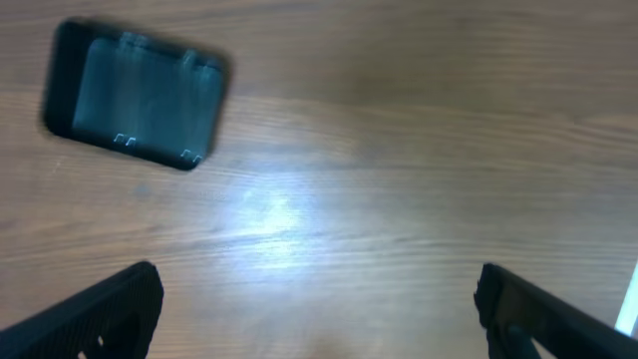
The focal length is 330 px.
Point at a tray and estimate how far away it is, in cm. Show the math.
Position in the image: (135, 95)
Edge pixels: (117, 151), (149, 36)
Span in pixels = √((149 - 117)² + (151 - 36)²) = 119 px
Real span ≈ 14.4 cm
Distance from the camera = focal length · real span / span in pixels = 330 · 14.4 / 119 = 39.9 cm
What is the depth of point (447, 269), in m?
0.422
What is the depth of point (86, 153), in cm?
39.9
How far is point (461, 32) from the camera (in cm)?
39.8
